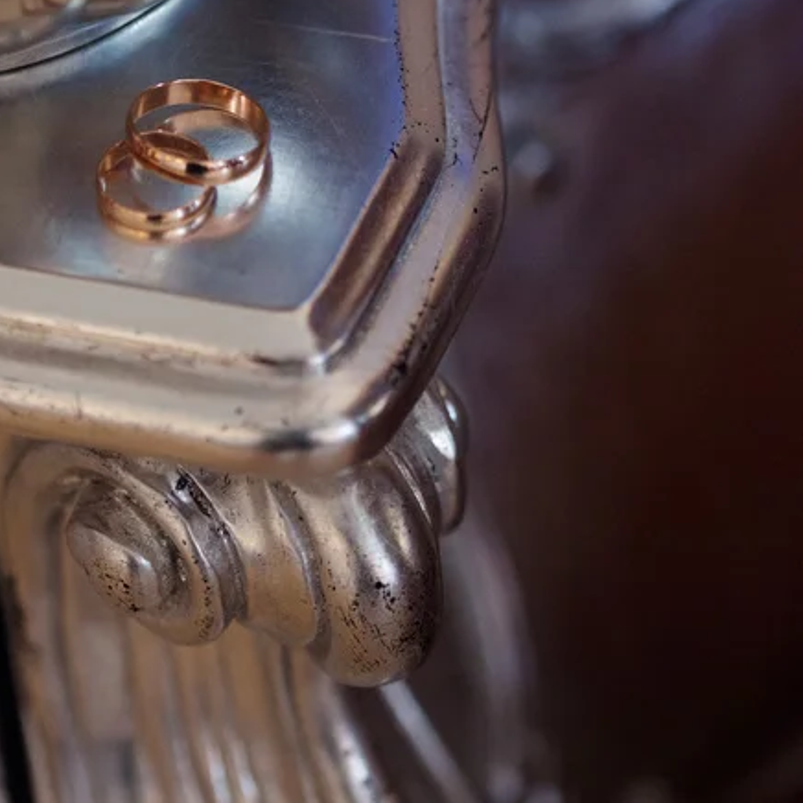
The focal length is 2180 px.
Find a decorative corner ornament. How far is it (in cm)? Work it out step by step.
Location: (266, 546)
Edges: (8, 523), (439, 557)
Apparent size = √((439 - 8)² + (557 - 523)²) = 432 px
True size ≈ 6.2 cm
Distance = focal length × true size / apparent size = 2180 × 6.2 / 432 = 31.3 cm
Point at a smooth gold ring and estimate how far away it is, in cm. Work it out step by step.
Location: (203, 162)
Edges: (128, 122), (267, 140)
Apparent size = √((267 - 128)² + (140 - 122)²) = 140 px
True size ≈ 2.0 cm
Distance = focal length × true size / apparent size = 2180 × 2.0 / 140 = 31.1 cm
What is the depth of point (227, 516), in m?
0.314
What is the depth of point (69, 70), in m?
0.333
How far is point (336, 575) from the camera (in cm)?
30.8
